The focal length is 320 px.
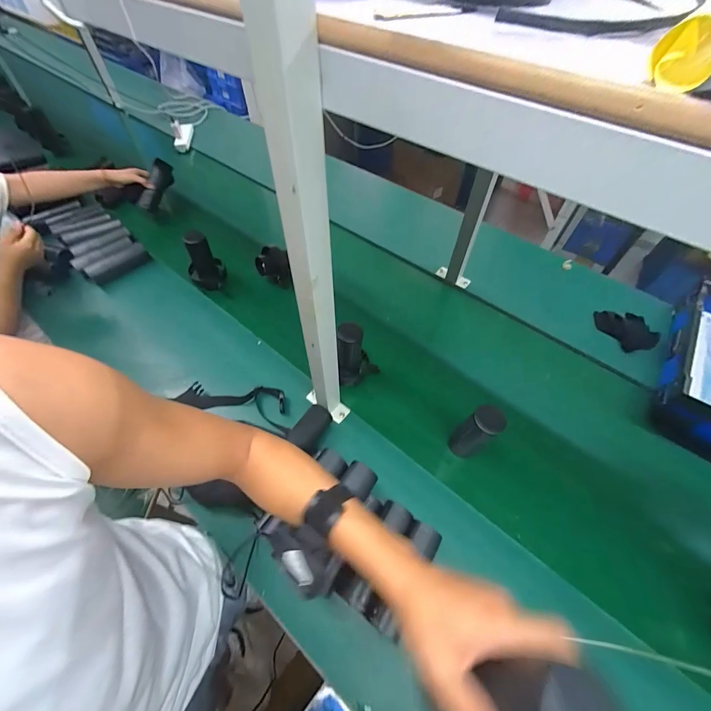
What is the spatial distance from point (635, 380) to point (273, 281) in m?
0.967

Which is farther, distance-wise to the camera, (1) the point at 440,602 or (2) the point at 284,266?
(2) the point at 284,266

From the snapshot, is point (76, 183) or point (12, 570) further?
point (76, 183)

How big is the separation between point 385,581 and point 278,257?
0.830m

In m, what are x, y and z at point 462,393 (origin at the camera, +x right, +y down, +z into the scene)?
(0.250, 0.088, 0.760)

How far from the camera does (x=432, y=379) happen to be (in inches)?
31.71

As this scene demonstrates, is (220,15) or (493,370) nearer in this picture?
(220,15)

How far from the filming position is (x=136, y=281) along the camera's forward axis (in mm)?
934

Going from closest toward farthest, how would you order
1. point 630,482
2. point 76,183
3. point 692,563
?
1. point 692,563
2. point 630,482
3. point 76,183

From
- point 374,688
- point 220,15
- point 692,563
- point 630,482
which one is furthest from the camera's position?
point 630,482

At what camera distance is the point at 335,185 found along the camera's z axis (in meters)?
1.336

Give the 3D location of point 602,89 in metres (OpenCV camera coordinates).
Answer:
(0.125, -0.135, 0.165)

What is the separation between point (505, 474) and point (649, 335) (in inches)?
22.04

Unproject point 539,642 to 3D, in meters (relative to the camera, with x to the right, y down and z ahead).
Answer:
(0.124, 0.194, 0.220)

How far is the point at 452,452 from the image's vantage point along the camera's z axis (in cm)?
68.3

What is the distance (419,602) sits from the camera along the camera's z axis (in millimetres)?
262

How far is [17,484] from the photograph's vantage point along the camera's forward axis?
176 mm

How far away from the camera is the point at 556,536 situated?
0.653 meters

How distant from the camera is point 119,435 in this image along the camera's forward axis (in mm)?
238

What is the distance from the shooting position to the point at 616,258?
81.30 inches

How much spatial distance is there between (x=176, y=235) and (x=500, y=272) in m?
1.080

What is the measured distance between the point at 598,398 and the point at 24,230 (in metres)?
1.461

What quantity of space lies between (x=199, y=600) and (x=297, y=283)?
16.73 inches
